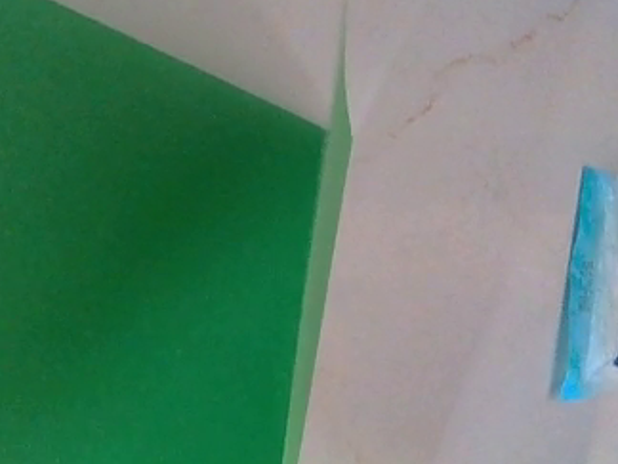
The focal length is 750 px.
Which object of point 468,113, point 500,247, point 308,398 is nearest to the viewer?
point 308,398

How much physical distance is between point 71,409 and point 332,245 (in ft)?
0.258

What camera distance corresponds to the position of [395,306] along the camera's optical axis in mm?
208

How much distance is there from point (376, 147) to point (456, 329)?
0.074 metres

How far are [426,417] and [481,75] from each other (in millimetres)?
103

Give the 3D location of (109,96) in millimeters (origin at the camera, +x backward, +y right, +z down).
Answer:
(-125, -33, -22)

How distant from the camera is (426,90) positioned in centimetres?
20.8

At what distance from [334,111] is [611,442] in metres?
0.283

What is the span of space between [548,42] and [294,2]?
0.431ft

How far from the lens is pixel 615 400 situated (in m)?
0.375

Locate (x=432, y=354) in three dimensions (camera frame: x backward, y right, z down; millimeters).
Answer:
(-226, 37, 37)

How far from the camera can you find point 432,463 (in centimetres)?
23.4

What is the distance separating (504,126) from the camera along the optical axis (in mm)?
247

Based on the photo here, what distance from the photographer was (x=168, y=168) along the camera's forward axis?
0.435 feet

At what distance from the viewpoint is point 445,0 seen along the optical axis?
0.211 meters

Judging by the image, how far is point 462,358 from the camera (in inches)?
9.54

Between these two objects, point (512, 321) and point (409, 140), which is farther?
point (512, 321)

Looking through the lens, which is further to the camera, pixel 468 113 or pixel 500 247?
pixel 500 247

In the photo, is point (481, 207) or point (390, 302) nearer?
point (390, 302)

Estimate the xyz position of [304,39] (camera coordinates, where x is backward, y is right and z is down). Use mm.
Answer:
(-168, -1, -41)

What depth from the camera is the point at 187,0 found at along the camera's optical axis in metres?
0.141

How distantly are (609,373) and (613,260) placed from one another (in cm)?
5.0

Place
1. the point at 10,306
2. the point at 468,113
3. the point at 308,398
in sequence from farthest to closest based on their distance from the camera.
the point at 468,113 → the point at 308,398 → the point at 10,306
